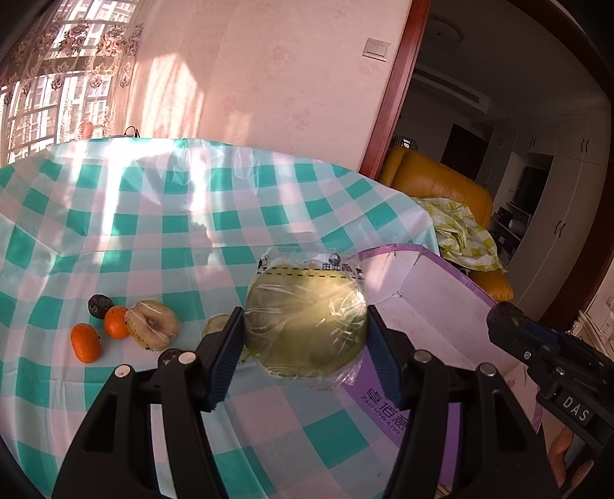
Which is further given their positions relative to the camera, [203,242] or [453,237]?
[453,237]

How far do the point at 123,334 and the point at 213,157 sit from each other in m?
0.432

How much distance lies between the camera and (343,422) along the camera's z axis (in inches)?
8.27

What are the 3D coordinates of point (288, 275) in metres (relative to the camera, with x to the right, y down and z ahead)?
(-0.008, 0.011, 0.110)

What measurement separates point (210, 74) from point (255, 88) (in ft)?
0.911

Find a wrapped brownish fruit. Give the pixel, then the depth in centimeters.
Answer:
[152, 325], 21.3 centimeters

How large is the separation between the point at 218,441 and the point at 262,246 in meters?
0.364

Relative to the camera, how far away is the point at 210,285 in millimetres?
335

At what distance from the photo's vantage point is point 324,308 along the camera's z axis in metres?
0.105

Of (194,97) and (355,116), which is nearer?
(355,116)

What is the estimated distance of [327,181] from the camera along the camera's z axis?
619 mm

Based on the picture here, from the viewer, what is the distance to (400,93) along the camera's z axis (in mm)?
631

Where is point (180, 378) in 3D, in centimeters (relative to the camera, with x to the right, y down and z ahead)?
(-4.0, 4.1, 6.1)

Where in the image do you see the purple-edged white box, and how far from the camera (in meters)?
[441, 292], 0.376 meters

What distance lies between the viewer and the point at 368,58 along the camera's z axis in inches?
24.17

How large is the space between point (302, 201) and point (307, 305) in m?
0.500

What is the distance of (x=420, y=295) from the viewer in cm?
40.7

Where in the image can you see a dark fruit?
(100, 306)

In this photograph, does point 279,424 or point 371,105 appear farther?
point 371,105

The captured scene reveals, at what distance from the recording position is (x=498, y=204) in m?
2.294
